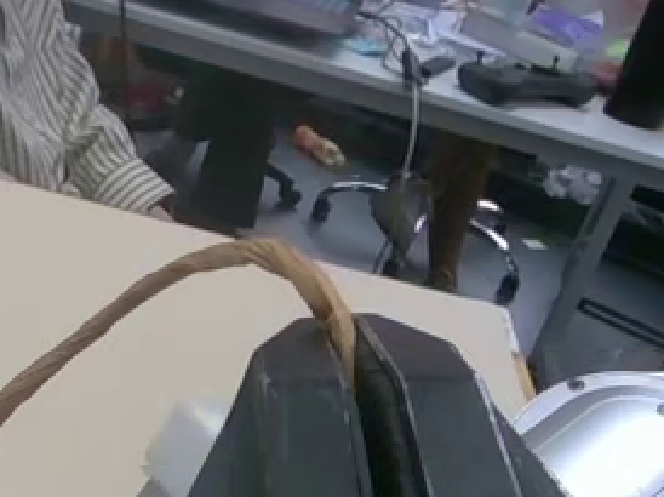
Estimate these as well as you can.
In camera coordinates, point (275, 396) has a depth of 8 centimetres.
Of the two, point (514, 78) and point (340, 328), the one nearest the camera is point (340, 328).
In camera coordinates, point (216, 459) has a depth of 8 centimetres.
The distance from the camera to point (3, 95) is 91 centimetres.
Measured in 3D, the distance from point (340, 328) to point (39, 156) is 94 centimetres.
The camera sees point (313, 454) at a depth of 7 centimetres.
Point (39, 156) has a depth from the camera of 97 centimetres.
